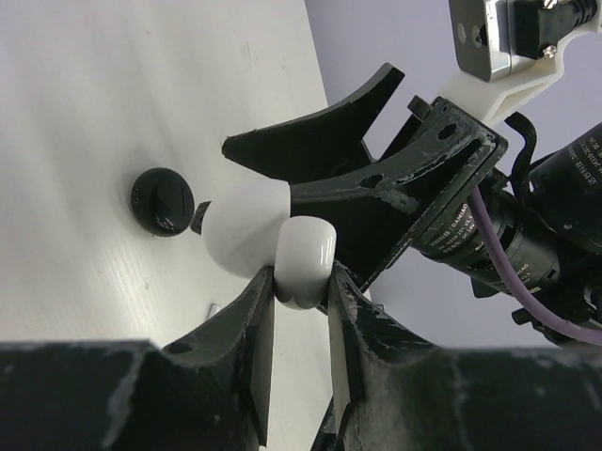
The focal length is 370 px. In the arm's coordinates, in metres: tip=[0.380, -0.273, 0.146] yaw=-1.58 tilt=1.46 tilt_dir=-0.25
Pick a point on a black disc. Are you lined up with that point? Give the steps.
Black disc: pixel (162, 194)
Going straight down, the gripper lands at: (80, 305)
Error right in the image ~ 0.023 m
Error up in the image ~ 0.076 m
Image right, in the arm's axes = (cos(yaw), sin(yaw)) = (cos(-1.58), sin(-1.58)) = (-0.009, -1.000)
Image up, in the arm's axes = (-sin(yaw), cos(yaw)) = (1.000, -0.009)
Move = error right * image right + error up * image up = 0.023 * (-0.009, -1.000) + 0.076 * (1.000, -0.009) = (0.076, -0.024) m
Goal = tip + move = (0.380, -0.273) + (0.076, -0.024) = (0.456, -0.297) m
Distance to move = sqrt(0.076**2 + (-0.024)**2) = 0.080 m
Lined up (within 0.02 m)? 0.080 >= 0.02, so no
